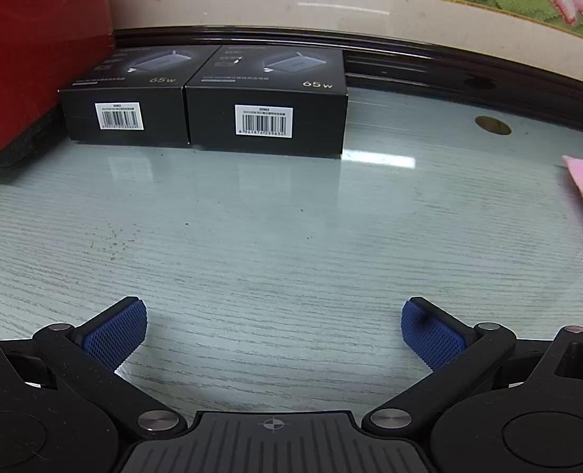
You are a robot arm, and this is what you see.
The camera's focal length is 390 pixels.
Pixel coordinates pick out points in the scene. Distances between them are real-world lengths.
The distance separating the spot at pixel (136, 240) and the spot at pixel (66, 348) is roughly 11.9 cm.
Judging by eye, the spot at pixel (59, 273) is 17.4 cm from the camera.
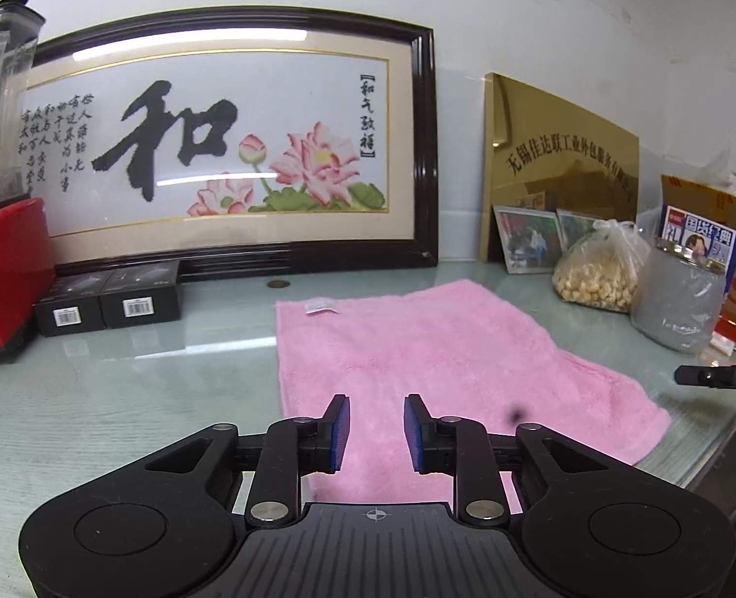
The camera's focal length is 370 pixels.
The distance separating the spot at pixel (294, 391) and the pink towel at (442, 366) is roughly 13.6 cm.
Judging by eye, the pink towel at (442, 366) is 32.6 cm from the camera.
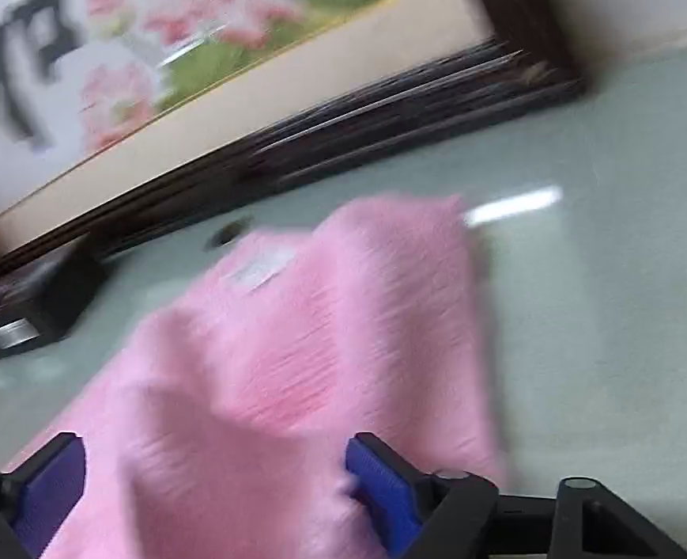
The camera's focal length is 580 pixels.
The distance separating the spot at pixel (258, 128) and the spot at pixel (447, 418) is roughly 30.6 cm.
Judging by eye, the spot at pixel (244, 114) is 42.8 cm from the camera.
